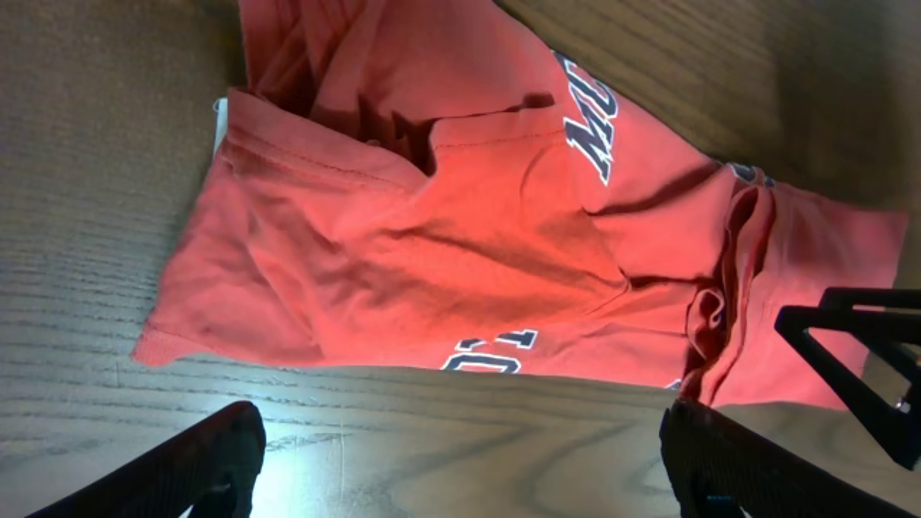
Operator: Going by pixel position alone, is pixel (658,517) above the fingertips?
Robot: nope
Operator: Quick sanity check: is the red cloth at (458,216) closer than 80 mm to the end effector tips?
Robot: nope
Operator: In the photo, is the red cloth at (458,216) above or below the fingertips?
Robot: above
